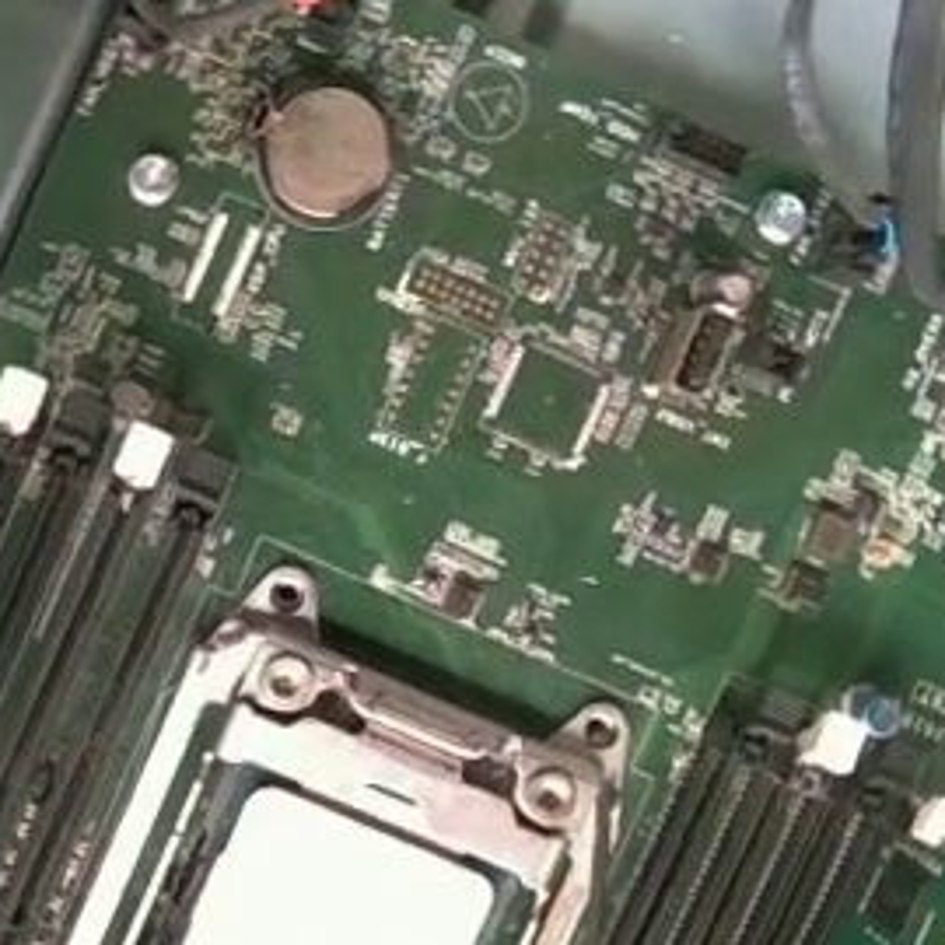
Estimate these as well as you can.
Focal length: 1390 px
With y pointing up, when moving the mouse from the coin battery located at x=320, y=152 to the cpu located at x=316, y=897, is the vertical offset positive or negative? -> negative
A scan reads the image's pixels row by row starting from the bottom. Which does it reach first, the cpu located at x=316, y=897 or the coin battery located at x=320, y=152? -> the cpu
